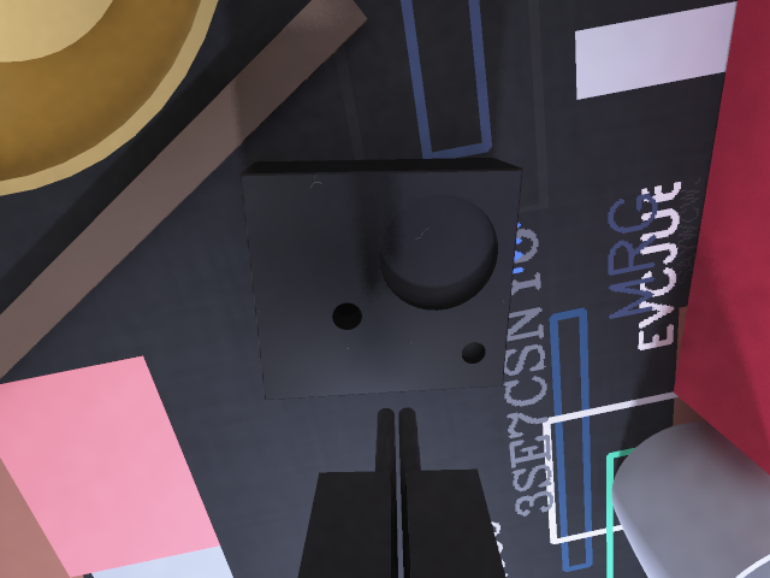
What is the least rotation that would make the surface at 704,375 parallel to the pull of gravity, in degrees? 0
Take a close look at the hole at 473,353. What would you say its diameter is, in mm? 8
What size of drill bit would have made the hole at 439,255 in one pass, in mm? 35
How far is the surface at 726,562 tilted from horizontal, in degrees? 90
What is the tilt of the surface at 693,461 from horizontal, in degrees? 84
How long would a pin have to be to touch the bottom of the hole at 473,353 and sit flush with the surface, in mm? 4
